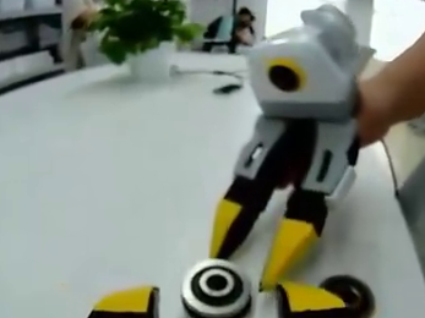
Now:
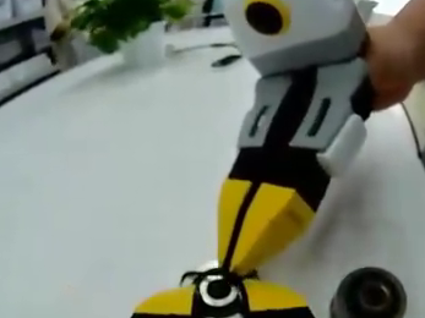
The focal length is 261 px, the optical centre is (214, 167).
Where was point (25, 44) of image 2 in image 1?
[31, 38]
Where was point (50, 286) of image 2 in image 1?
[51, 267]
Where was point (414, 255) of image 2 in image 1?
[384, 271]
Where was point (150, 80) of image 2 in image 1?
[153, 95]
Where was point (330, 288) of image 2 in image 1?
hidden
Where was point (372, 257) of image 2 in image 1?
[348, 268]
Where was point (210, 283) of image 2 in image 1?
[209, 272]
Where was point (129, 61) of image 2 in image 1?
[134, 74]
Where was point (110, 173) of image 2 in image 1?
[115, 174]
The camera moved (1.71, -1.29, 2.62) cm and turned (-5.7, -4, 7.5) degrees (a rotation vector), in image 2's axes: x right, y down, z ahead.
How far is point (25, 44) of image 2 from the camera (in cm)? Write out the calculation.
Match in image 1: (31, 38)
Lens distortion: too large to triangulate
Depth by eye: about 183.4 cm
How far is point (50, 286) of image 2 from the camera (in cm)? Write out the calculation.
Match in image 1: (51, 267)
Lens distortion: too large to triangulate
Depth by eye: about 14.5 cm
